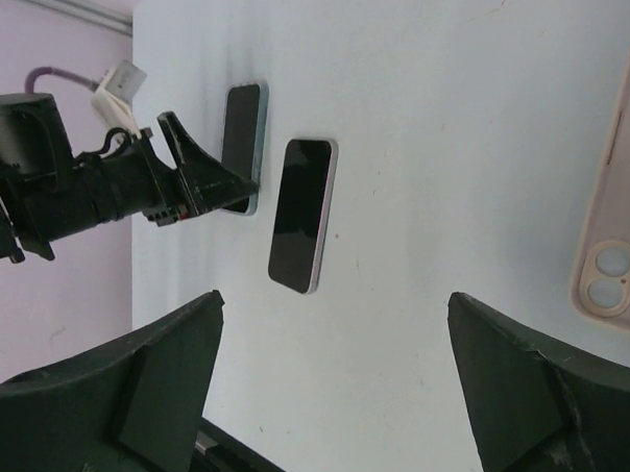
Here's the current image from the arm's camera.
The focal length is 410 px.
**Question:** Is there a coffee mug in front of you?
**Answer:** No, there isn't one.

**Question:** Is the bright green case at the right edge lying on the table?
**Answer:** It's on the table, but it's beige, not green.

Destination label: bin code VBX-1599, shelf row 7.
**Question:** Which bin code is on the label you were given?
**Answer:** The bin code is VBX-1599.

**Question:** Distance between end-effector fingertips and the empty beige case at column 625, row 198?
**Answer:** About 17 centimeters

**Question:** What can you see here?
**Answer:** A black robot gripper reaches over a white table holding two phone-like slabs with dark faces and a pale case with round openings, with your own dark fingers at the bottom.

